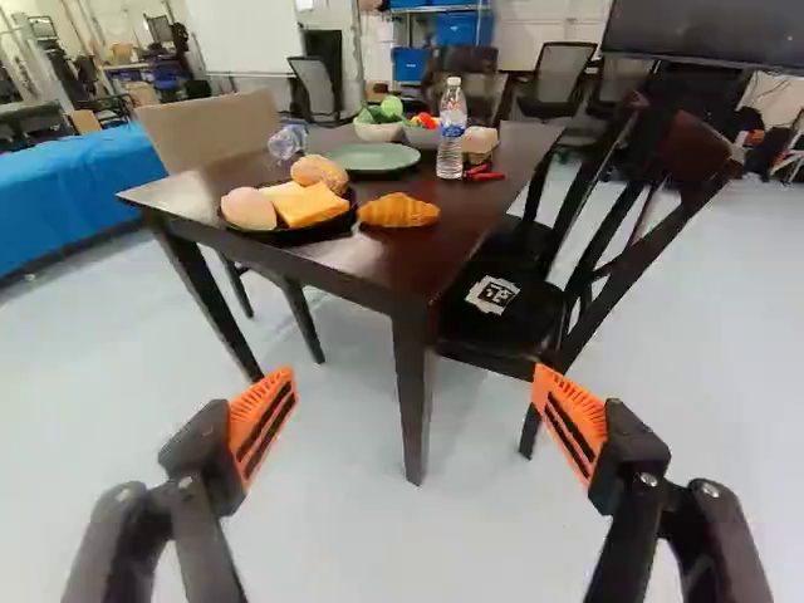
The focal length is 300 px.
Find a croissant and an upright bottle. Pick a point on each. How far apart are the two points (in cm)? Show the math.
Croissant: at (400, 211), depth ≈ 50.7 cm
Upright bottle: at (452, 128), depth ≈ 63.8 cm
Gap across the image ≈ 24.5 cm
Depth gap = 63.8 - 50.7 = 13.1 cm
Straight-line distance = sqrt(gap across the image^2 + depth gap^2) = sqrt(24.5^2 + 13.1^2) = 27.8 cm
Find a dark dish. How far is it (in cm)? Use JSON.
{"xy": [329, 230], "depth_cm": 51.5}
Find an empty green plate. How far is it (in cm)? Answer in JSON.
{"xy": [377, 158], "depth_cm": 83.3}
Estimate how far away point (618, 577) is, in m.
0.078
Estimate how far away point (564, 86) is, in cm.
277.0
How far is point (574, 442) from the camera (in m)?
0.135
